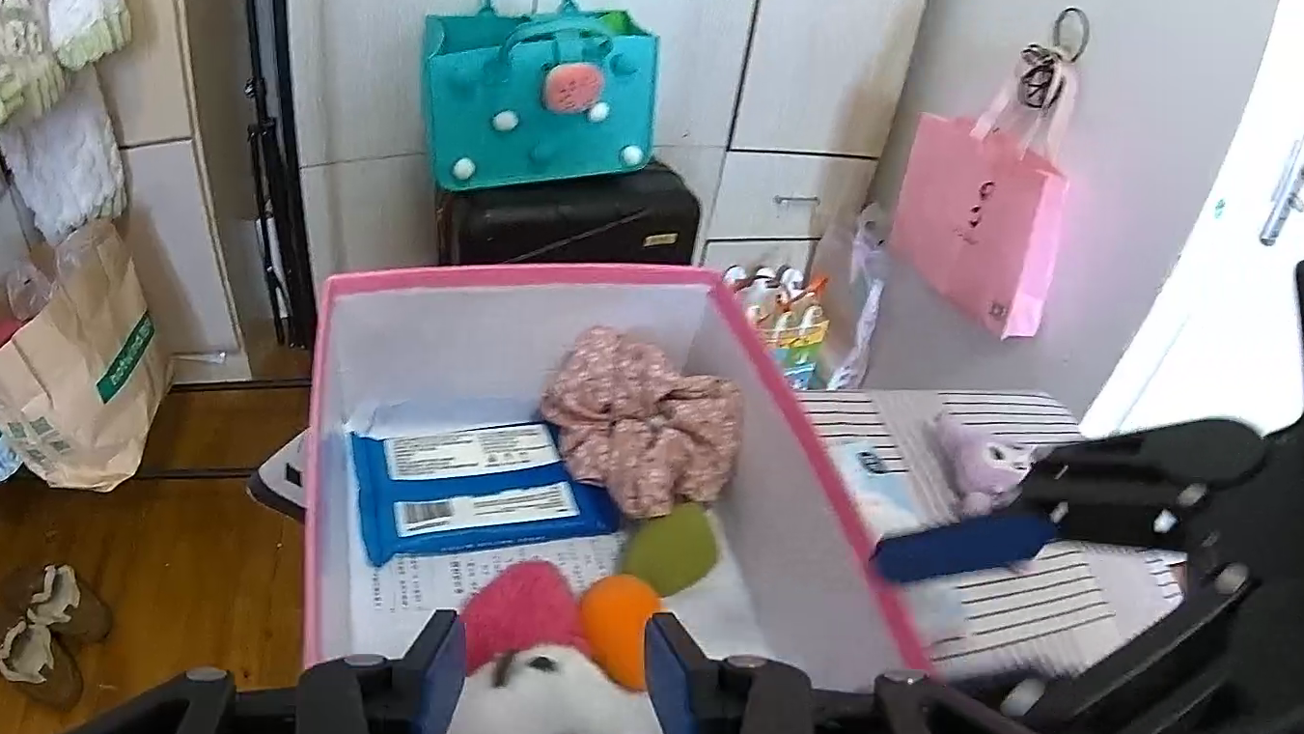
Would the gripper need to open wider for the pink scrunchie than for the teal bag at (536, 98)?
no
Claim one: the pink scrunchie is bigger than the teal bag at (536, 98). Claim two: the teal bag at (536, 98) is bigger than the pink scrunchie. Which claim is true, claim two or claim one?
claim two
